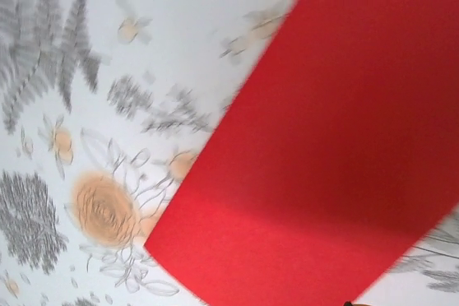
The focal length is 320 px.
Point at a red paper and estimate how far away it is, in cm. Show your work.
Location: (350, 155)
Edges: (248, 78), (451, 209)
Size in pixels = √((451 - 248)² + (209 - 78)²) = 242 px
Physical size ≈ 9.4 cm
Depth = focal length × physical size / size in pixels = 320 × 9.4 / 242 = 12.4 cm
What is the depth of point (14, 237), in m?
0.196
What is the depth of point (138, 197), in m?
0.163
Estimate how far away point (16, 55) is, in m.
0.160
